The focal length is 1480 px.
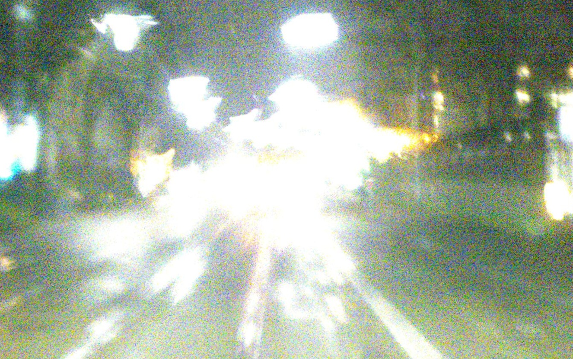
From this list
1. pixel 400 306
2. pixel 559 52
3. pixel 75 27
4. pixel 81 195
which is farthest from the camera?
pixel 81 195

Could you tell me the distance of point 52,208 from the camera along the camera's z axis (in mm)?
61093

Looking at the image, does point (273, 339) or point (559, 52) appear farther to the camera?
point (559, 52)

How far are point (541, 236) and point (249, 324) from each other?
2051 cm

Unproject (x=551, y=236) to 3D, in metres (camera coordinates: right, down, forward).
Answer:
(6.27, 1.34, 34.95)

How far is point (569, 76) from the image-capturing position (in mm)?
39071

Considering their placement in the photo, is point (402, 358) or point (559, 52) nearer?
point (402, 358)

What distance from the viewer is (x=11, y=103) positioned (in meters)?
54.4

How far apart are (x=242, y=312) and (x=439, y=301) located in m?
3.00

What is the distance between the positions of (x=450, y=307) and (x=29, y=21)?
3043 cm

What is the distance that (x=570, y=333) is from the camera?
48.2 ft

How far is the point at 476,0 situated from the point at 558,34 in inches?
560

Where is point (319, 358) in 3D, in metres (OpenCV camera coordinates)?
(0.28, 1.54, 12.87)

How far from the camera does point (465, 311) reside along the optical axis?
17.4 m

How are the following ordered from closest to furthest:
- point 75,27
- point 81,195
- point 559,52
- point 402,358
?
point 402,358
point 559,52
point 75,27
point 81,195

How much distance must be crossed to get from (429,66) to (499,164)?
12.9 m

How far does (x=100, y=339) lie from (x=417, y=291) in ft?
23.7

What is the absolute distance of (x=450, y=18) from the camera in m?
48.9

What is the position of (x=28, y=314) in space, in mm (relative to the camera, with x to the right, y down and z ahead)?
(-2944, 1531, 16907)

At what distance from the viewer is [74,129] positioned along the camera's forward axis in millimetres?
67165

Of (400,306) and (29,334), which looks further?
(400,306)

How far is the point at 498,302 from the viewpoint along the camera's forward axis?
19.1 m

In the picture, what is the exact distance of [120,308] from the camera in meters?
17.8
